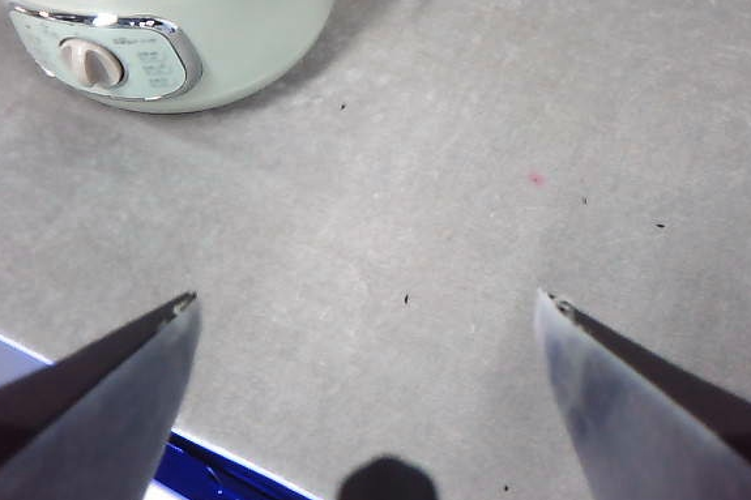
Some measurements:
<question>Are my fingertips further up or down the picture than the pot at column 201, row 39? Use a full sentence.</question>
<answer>The fingertips are further down in the picture.</answer>
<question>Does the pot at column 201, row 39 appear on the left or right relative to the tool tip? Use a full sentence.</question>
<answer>Relative to the gripper, the pot at column 201, row 39 is on the left.</answer>
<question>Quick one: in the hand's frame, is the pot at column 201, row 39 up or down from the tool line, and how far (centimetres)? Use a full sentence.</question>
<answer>The up/down move of the end effector in its own frame that lines it up with the pot at column 201, row 39 is 2.8 centimetres up.</answer>
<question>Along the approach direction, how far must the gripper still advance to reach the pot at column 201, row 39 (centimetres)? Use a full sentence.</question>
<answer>Measured along the approach axis, the fingertips are short of the pot at column 201, row 39 by 27.9 centimetres.</answer>
